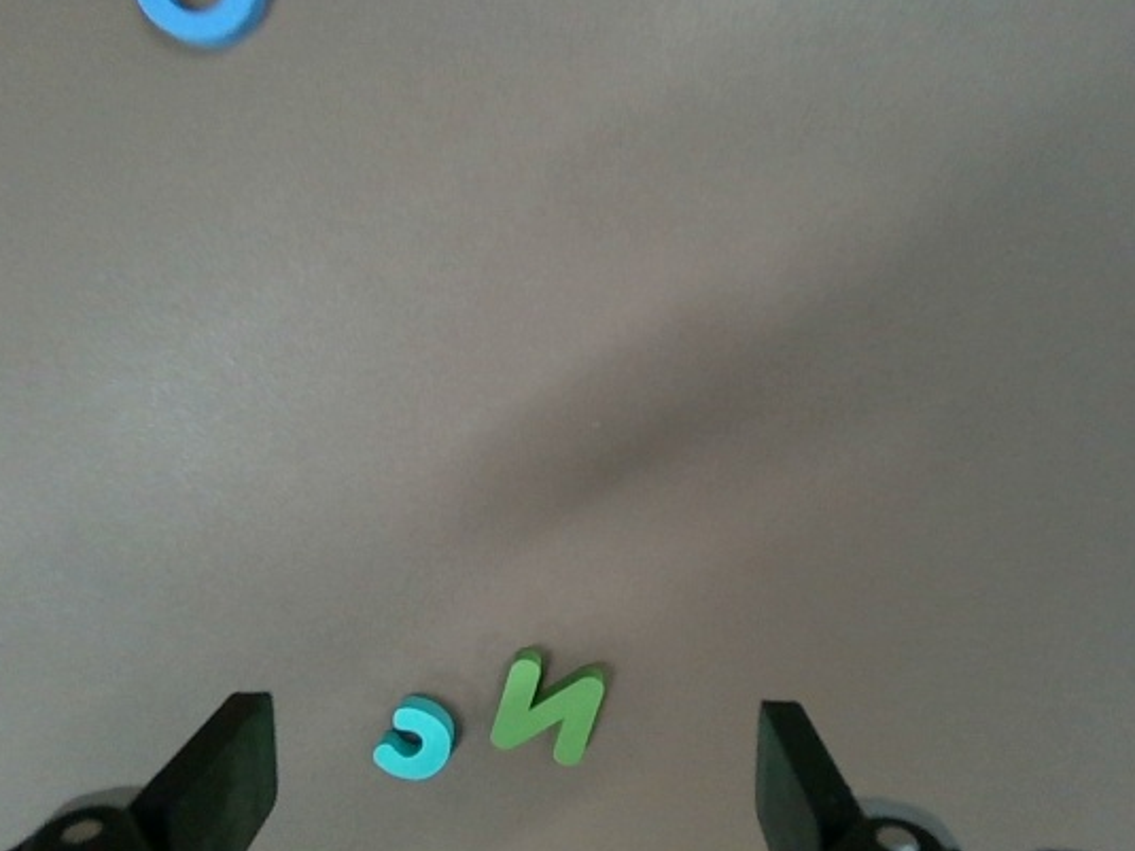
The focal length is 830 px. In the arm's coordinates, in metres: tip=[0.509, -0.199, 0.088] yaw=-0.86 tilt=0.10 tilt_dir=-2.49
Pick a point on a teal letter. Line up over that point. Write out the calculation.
Teal letter: pixel (414, 735)
Where the gripper would land: (537, 575)
Error right in the image ≈ -0.041 m
Error up in the image ≈ -0.054 m
Image right, in the arm's axes = (cos(yaw), sin(yaw)) = (cos(-0.86), sin(-0.86)) = (0.652, -0.758)
Image up, in the arm's axes = (-sin(yaw), cos(yaw)) = (0.758, 0.652)
Move = error right × image right + error up × image up = -0.041 × (0.652, -0.758) + (-0.054) × (0.758, 0.652) = (-0.068, -0.004) m
Goal = tip + move = (0.509, -0.199) + (-0.068, -0.004) = (0.441, -0.203) m
Length of the move = √((-0.068)² + (-0.004)²) = 0.068 m
Lined up to begin with (within 0.02 m)? 0.068 ≥ 0.02, so no
